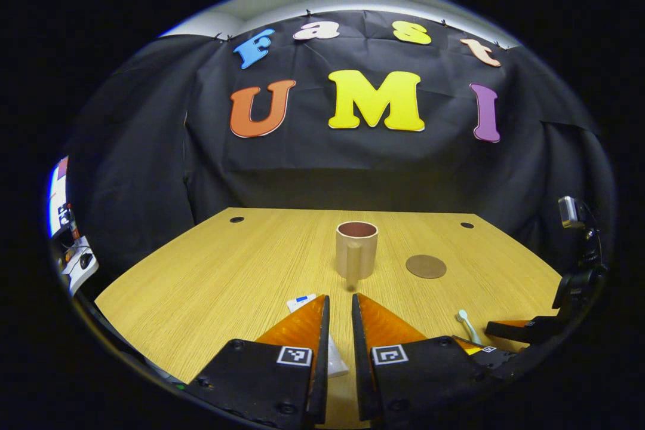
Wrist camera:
### the move from the beige cup at (357, 232) to the round brown coaster at (426, 266) in camera left/right, up/down, forward/back? In centimetres, please. Positive means left and down and forward.
[-13.9, 8.0, -0.4]

### Does the beige cup span less than 10 cm in width? Yes or no?
yes

